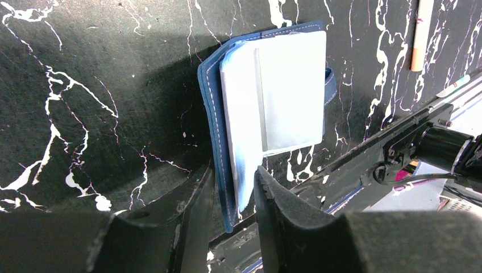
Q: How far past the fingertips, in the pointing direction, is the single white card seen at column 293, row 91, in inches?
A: 2.7 in
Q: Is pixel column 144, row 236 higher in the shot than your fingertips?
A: No
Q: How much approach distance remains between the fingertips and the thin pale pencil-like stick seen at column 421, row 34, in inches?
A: 7.9 in
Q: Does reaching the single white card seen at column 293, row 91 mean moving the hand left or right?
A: Right
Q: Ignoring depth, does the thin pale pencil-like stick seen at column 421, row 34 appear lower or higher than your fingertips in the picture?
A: Higher
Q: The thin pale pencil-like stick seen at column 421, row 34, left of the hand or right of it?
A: Right
